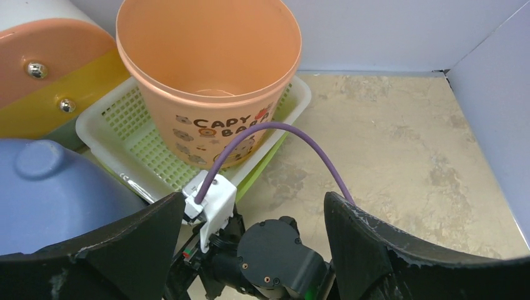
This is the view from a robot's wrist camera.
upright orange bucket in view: Yes
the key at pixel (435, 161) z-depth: Not found
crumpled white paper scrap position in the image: Not in view
